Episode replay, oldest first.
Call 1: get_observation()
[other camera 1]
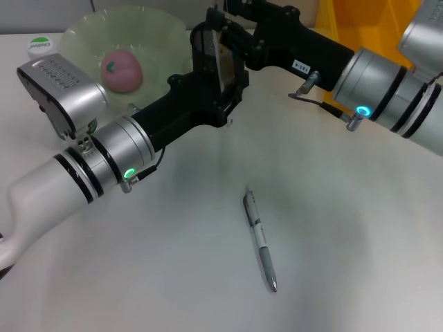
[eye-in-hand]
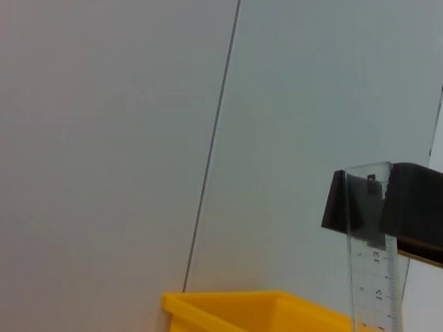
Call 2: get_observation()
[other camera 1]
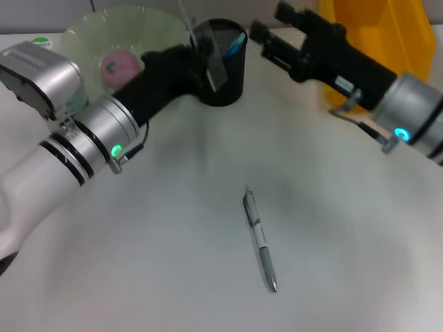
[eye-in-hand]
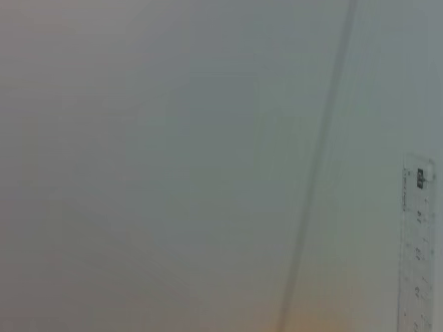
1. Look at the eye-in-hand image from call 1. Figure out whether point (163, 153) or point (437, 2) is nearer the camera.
Point (163, 153)
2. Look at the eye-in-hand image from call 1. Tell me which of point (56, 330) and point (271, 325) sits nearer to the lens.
Point (56, 330)
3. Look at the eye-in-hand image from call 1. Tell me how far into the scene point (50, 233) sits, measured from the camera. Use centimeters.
About 39.2 centimeters
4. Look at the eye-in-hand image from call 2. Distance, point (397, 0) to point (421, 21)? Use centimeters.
About 4.1 centimeters
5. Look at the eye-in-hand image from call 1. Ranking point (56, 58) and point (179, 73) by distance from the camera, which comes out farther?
Point (179, 73)
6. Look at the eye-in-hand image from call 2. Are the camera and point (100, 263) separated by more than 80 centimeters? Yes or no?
No
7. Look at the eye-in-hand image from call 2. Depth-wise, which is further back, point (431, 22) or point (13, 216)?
Point (431, 22)
